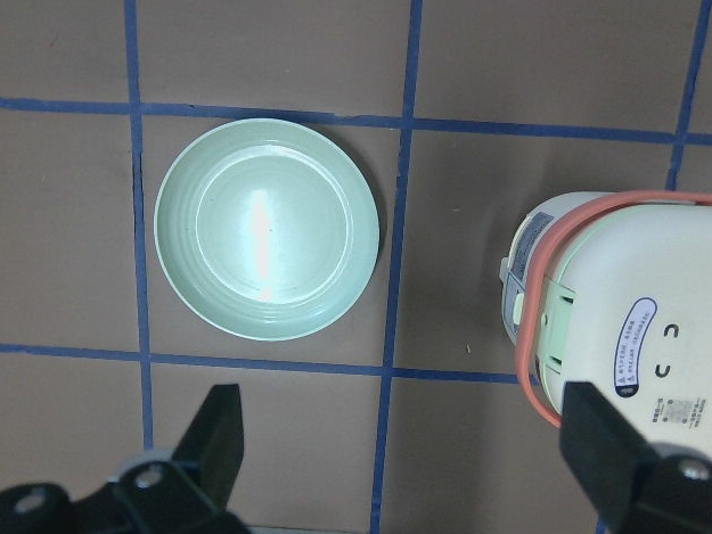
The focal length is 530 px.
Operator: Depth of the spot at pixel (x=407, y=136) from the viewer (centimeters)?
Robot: 47.5 cm
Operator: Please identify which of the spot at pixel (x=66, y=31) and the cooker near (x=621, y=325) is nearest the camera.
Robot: the cooker near (x=621, y=325)
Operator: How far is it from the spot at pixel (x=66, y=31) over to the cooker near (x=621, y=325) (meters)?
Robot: 0.505 m
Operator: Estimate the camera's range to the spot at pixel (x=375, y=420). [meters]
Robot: 0.523 m
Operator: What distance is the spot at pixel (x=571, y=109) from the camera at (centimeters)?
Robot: 46.7 cm
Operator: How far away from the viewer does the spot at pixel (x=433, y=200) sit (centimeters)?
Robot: 48.4 cm
